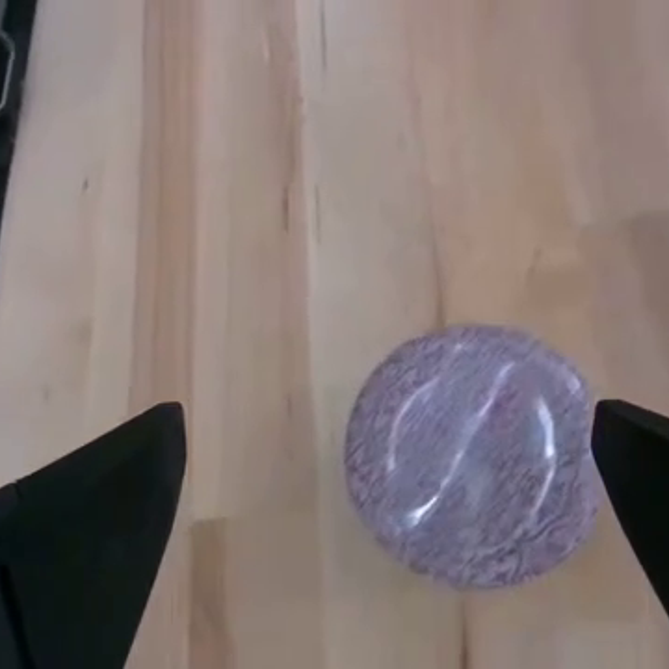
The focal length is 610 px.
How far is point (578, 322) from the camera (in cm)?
18.5
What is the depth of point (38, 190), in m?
0.268
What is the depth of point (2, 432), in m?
0.231
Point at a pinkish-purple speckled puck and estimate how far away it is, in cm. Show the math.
Position in the image: (472, 456)
Edge pixels: (472, 326), (472, 586)
Size in the image = 586 - 326 = 260 px
Actual size ≈ 6.1 cm
Distance = focal length · actual size / size in the image = 610 · 6.1 / 260 = 14.3 cm
